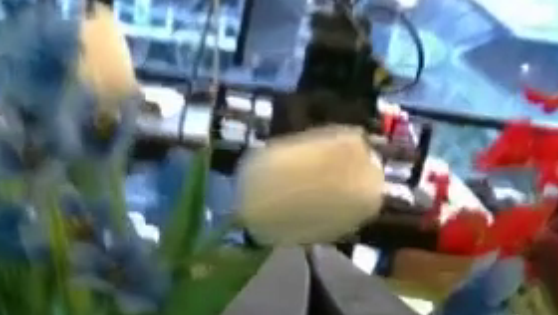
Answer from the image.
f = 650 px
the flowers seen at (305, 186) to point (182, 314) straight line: 3 inches
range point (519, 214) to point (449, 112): 127 inches
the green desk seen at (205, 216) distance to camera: not in the image
